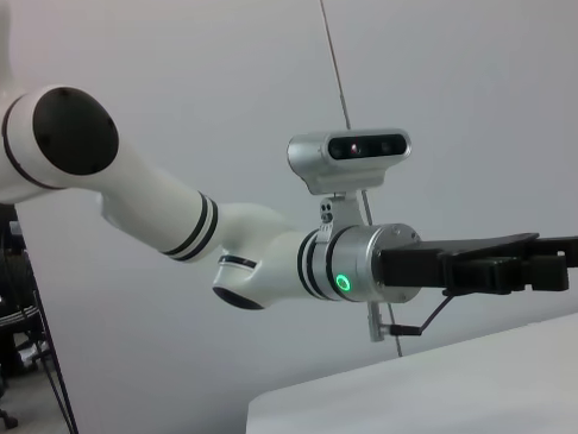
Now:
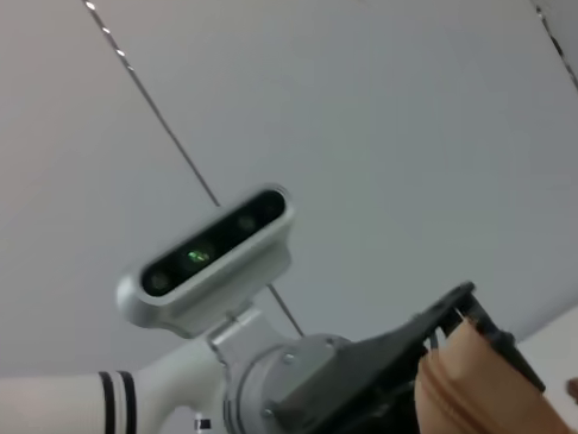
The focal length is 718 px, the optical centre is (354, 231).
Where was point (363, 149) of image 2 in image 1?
[480, 107]
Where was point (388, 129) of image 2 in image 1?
[507, 97]
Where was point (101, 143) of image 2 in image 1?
[271, 25]
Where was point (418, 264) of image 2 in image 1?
[493, 222]
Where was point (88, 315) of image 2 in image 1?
[208, 165]
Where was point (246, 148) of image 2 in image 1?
[385, 71]
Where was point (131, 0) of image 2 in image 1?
out of view
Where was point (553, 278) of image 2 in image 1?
out of view
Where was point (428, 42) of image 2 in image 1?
[564, 37]
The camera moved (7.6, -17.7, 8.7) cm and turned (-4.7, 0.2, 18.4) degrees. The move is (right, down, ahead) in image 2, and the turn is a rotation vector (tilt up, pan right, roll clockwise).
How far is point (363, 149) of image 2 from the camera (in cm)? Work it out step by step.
Same point in image 1: (480, 107)
Lens distortion: small
Without the rotation = (480, 107) rotated by (4.7, -0.2, -18.4) degrees = (424, 12)
Parallax in y = 12 - 149 = -137 px
Pixels from centre = 12 - 231 = -219 px
Depth = (focal length · move down - pixels from centre · move ahead) / parallax = (718 · (-17.7) - (-219) · 8.7) / (-137) = (-12708.6 - (-1905.3)) / (-137) = -10803.3 / (-137) = 78.9 cm
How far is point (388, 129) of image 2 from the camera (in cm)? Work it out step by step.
Same point in image 1: (507, 97)
Lens distortion: small
Without the rotation = (507, 97) rotated by (4.7, -0.2, -18.4) degrees = (447, -6)
Parallax in y = -6 - 129 = -135 px
Pixels from centre = -6 - 231 = -237 px
Depth = (focal length · move down - pixels from centre · move ahead) / parallax = (718 · (-17.7) - (-237) · 8.7) / (-135) = (-12708.6 - (-2061.9)) / (-135) = -10646.7 / (-135) = 78.9 cm
